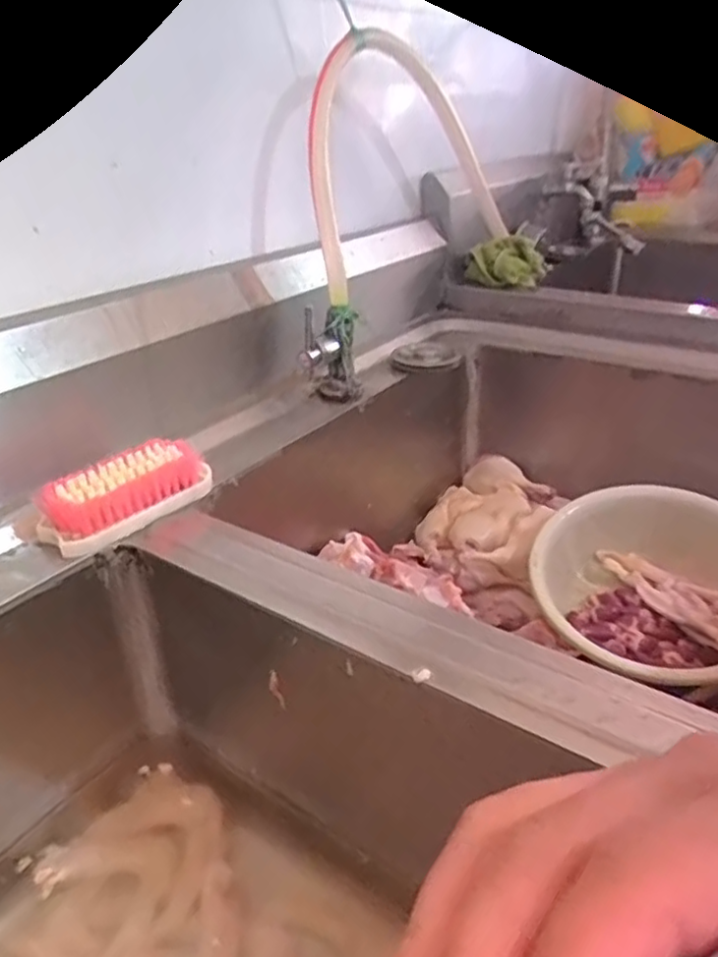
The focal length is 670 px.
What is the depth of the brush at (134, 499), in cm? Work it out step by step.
Edges: (36, 538), (209, 465)
True span across the view ≈ 14.5 cm
Span in the image = sqrt((209 - 36)^2 + (538 - 465)^2) = 188 px
Distance from the camera = focal length * true span / span in the image = 670 * 14.5 / 188 = 51.7 cm
